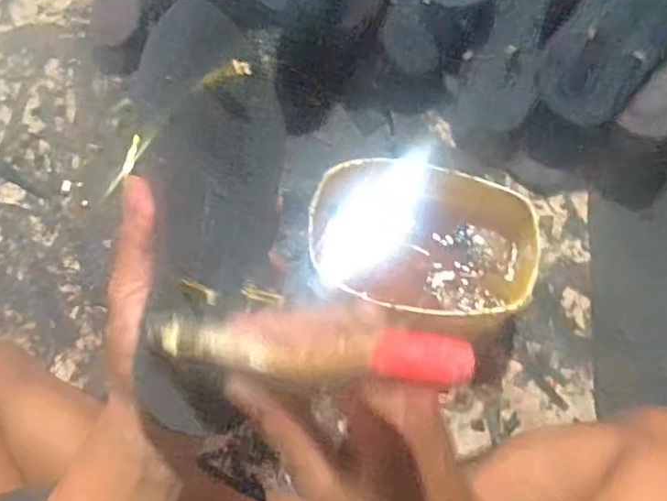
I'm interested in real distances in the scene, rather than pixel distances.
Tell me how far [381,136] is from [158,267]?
0.405 meters

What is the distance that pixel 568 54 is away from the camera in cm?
57.1

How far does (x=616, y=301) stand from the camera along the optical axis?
0.652 metres

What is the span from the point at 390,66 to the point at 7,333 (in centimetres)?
47.5

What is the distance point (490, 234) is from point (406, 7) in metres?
0.240

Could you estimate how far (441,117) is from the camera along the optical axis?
657 mm

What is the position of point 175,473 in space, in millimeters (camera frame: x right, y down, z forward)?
(-84, 116, 333)

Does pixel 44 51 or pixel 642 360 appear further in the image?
pixel 44 51

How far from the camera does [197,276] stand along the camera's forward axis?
12.83 inches

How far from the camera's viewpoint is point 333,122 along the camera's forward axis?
2.188 ft

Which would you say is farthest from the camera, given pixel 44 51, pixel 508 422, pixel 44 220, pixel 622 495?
pixel 44 51

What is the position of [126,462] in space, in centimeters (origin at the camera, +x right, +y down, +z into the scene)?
(-10.7, 10.7, 32.1)

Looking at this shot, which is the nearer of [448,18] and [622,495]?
[622,495]

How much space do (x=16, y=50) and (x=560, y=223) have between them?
665 mm

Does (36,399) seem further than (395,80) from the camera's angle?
No

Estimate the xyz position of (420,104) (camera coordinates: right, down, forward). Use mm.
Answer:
(92, -158, 655)

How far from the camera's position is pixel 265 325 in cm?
27.5

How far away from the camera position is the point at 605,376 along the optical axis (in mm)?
645

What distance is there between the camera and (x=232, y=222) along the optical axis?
34.7 centimetres

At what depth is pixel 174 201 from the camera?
1.071ft

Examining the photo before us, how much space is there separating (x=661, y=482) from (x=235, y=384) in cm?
31.3

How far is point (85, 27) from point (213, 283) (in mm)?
530

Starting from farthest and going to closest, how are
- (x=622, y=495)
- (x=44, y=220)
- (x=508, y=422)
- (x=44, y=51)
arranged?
1. (x=44, y=51)
2. (x=44, y=220)
3. (x=508, y=422)
4. (x=622, y=495)
